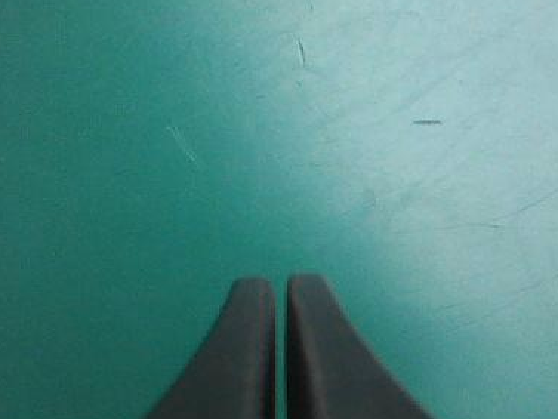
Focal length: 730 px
point x=95, y=416 depth from viewpoint	9.9 inches
point x=128, y=159 depth from viewpoint	10.0 inches
true distance point x=82, y=202 to point x=176, y=156	1.4 inches
camera range to point x=82, y=202	10.0 inches
point x=95, y=416 → point x=203, y=369 length	7.0 inches
